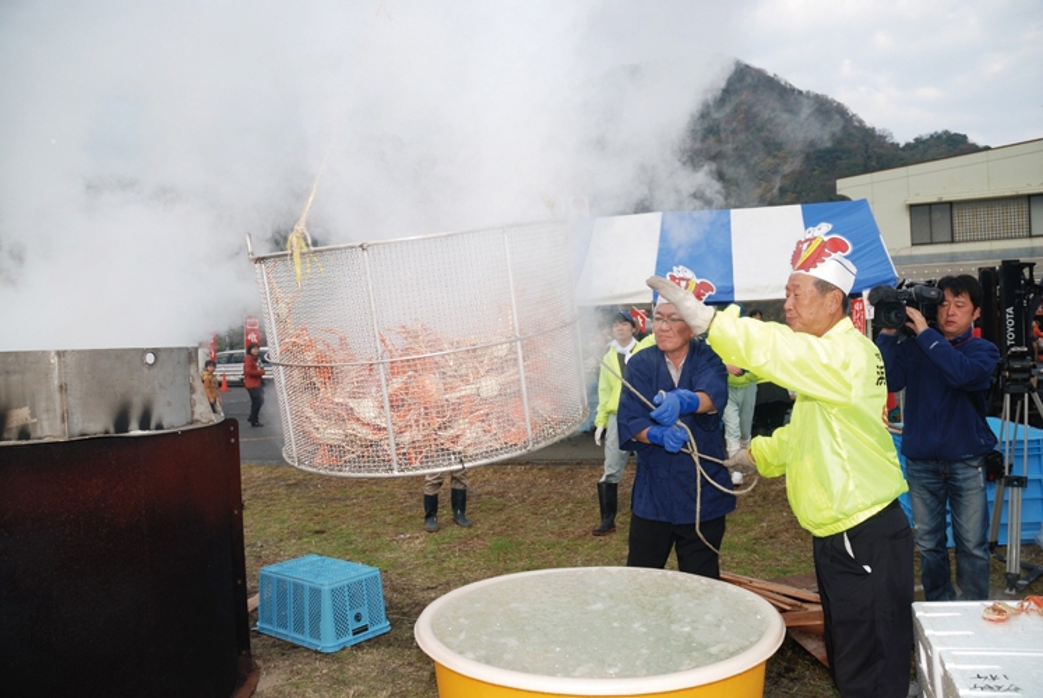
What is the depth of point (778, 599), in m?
4.557
